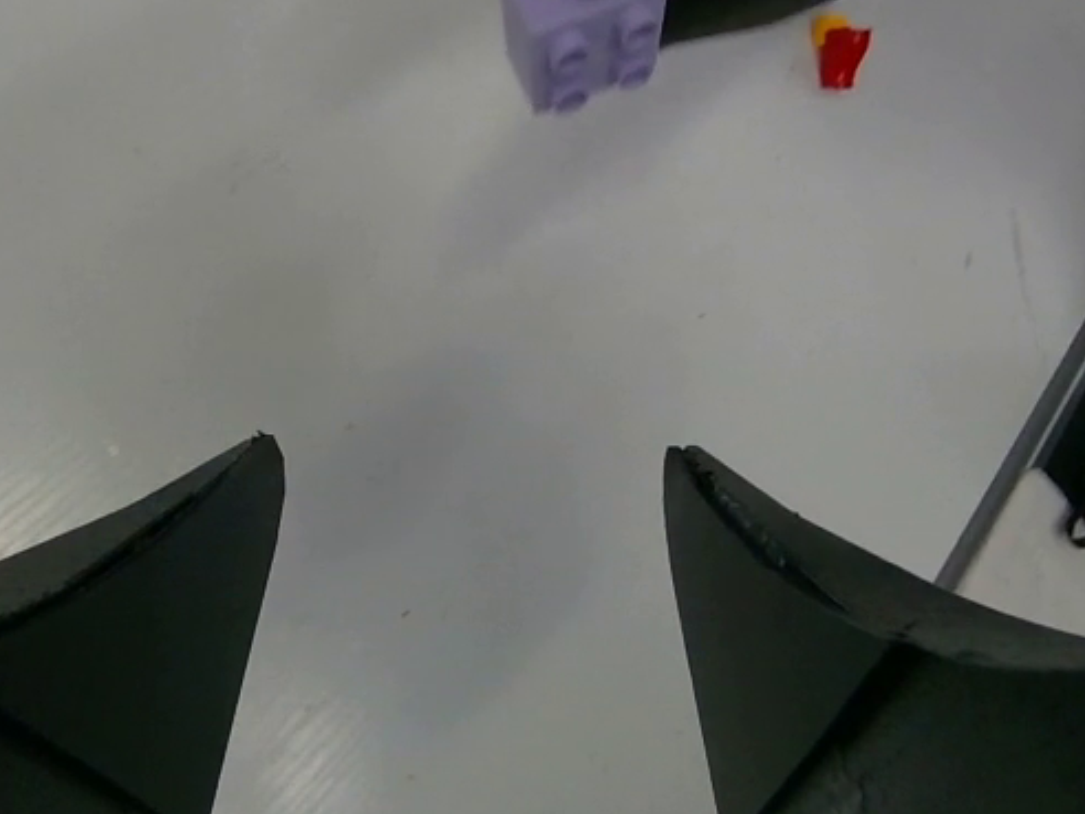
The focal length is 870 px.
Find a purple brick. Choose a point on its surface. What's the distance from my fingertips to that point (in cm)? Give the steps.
Where the fingertips would meet: at (469, 459), depth ≈ 14.9 cm
Purple brick: at (585, 31), depth ≈ 18.1 cm
Ahead = object depth - fingertip depth = 18.1 - 14.9 = 3.2 cm
Right of the fingertips ≈ 2.3 cm
Down from the fingertips ≈ -8.6 cm
Total distance = √(ahead² + right² + down²) = √(3.2² + 2.3² + (-8.6)²) = 9.5 cm
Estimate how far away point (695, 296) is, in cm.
43.0
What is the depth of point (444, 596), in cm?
35.9
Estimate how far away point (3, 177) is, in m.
0.323
